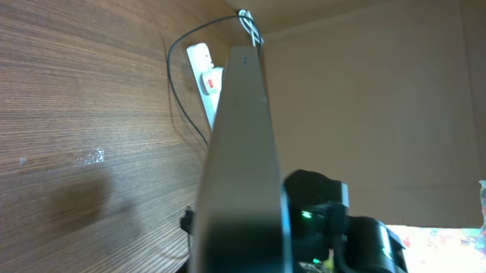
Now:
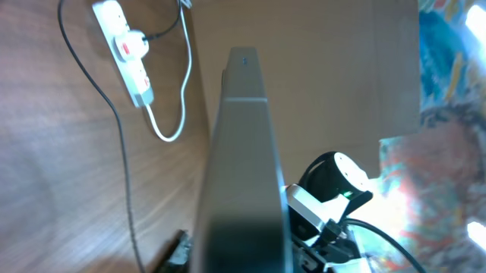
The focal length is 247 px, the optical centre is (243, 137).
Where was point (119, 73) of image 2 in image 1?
[202, 105]
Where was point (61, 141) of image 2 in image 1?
[156, 162]
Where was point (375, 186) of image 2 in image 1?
[470, 238]
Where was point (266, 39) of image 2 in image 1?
[336, 69]
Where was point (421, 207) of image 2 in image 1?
out of view
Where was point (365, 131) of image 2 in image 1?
[458, 168]
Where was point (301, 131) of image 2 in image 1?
[375, 164]
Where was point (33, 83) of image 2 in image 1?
[141, 113]
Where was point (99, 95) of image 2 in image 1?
[186, 124]
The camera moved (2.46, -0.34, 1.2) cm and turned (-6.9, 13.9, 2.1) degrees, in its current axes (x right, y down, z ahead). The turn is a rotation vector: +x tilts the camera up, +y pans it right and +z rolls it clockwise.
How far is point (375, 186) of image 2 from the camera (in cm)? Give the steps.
Match in image 1: (470, 238)
Lens distortion: small
With the camera's turn undone = (470, 238) rotated by (6.9, -13.9, -2.1) degrees = (375, 186)
Parallax in x = 375 − 375 = 0 px, too small to triangulate
Estimated depth ≈ 237.2 cm
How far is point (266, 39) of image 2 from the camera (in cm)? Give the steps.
Match in image 1: (336, 69)
Lens distortion: small
With the camera's turn undone = (336, 69) rotated by (6.9, -13.9, -2.1) degrees = (271, 38)
Parallax in x = 271 − 266 = 5 px, too small to triangulate
Estimated depth ≈ 90.1 cm
